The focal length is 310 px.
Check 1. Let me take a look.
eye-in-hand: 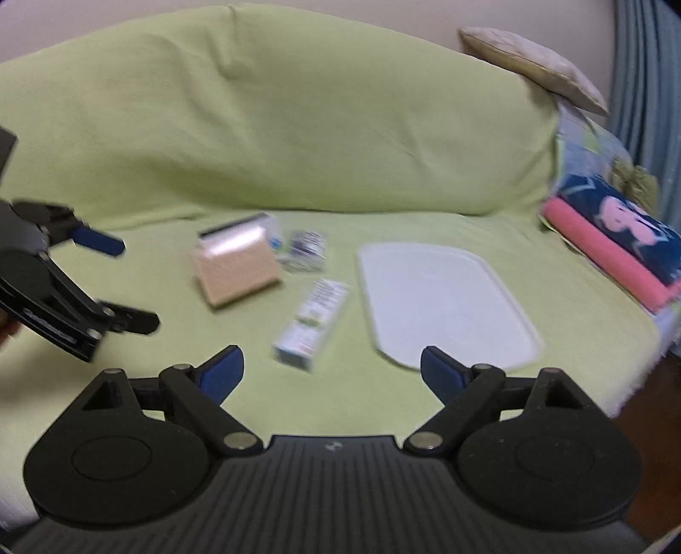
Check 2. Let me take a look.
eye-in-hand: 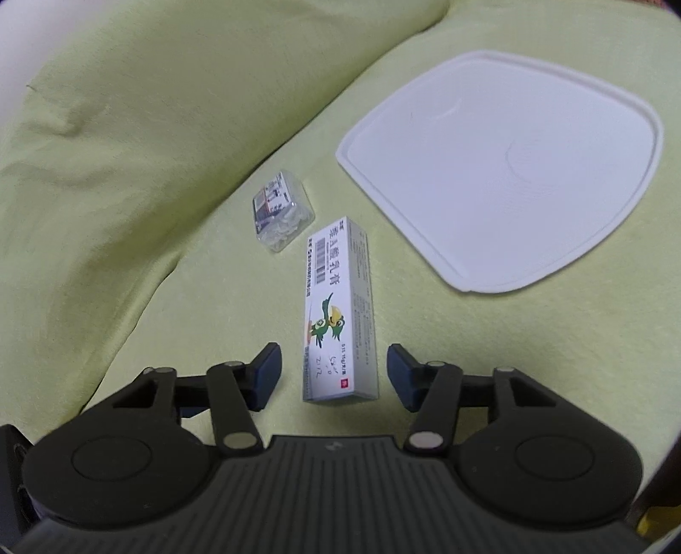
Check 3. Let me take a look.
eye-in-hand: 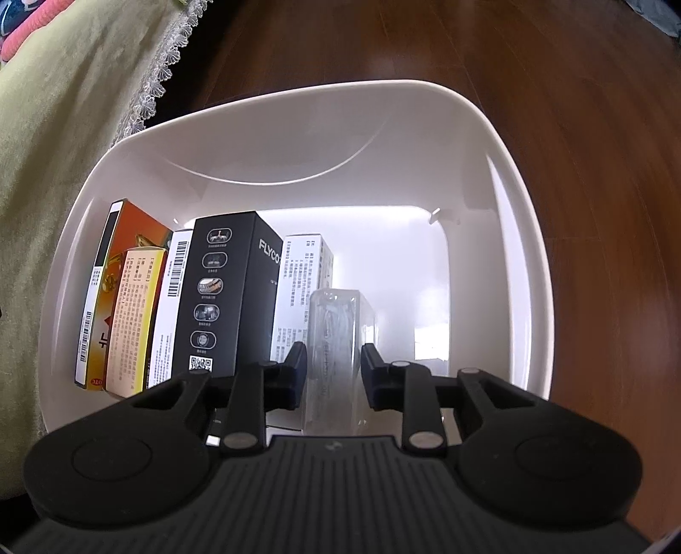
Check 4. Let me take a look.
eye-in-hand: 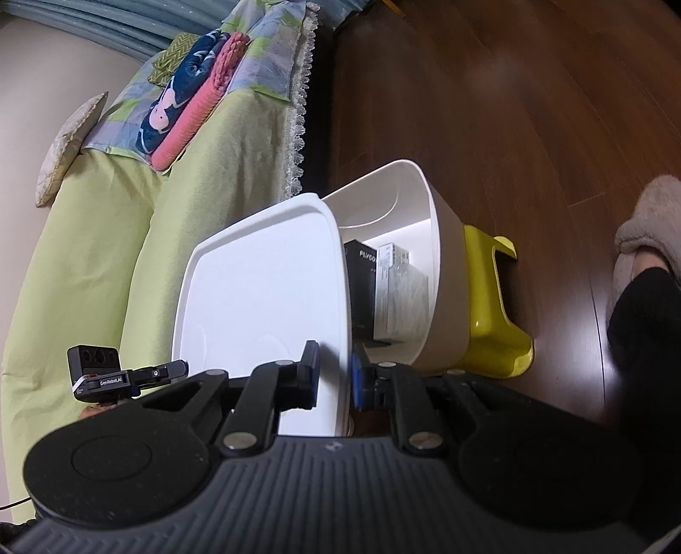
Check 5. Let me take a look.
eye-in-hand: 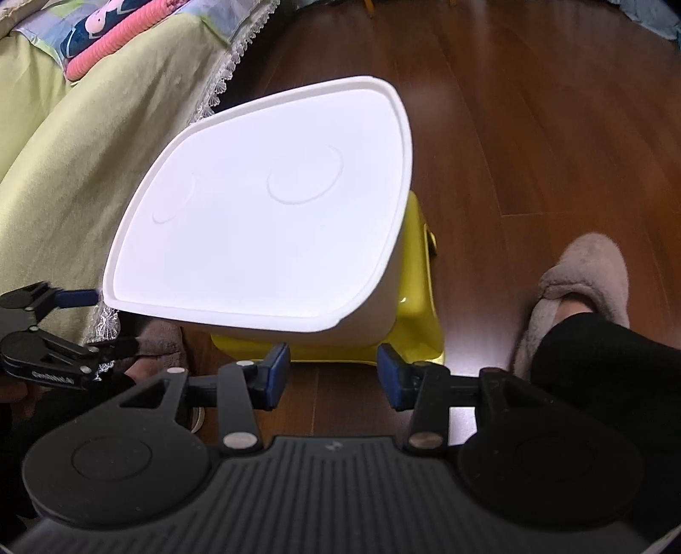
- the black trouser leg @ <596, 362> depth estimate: 16 cm
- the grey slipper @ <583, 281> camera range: 25 cm
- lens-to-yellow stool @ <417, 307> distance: 28 cm
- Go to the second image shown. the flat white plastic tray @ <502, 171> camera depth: 20 cm
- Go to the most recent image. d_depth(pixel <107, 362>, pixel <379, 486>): 15 cm
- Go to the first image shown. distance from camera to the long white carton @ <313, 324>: 35 cm
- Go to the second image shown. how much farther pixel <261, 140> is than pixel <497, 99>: 27 cm
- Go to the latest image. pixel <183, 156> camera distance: 31 cm
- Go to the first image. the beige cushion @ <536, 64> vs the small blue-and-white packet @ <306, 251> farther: the beige cushion
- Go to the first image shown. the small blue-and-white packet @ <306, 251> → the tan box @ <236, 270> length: 12 cm
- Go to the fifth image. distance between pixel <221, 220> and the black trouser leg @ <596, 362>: 31 cm
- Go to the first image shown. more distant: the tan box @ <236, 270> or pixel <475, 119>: pixel <475, 119>
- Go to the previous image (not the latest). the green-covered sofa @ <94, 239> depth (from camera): 91 cm
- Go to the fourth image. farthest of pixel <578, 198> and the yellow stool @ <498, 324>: pixel <578, 198>
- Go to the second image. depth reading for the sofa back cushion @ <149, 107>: 39 cm
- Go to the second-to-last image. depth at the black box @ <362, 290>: 40 cm
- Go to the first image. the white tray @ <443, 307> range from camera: 43 cm
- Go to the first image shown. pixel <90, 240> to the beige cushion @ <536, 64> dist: 107 cm
